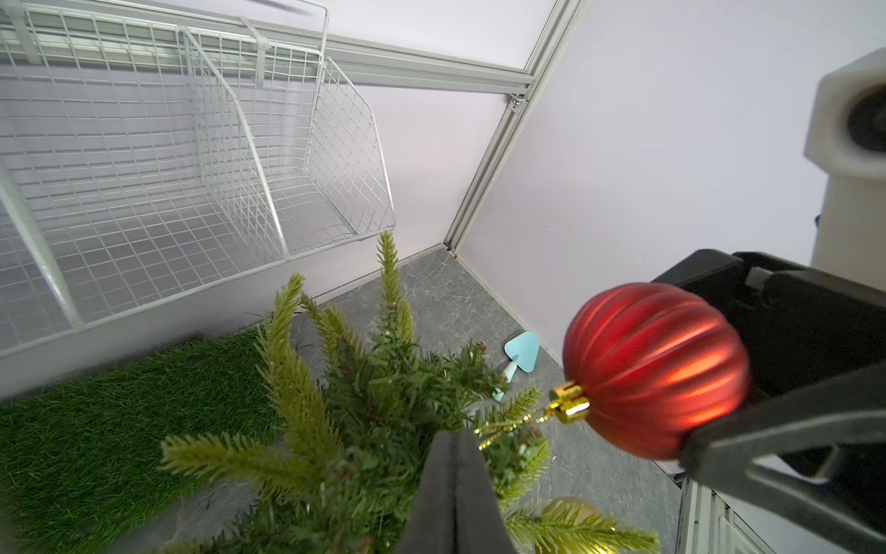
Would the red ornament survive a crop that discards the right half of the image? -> no
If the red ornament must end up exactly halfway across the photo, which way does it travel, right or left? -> left
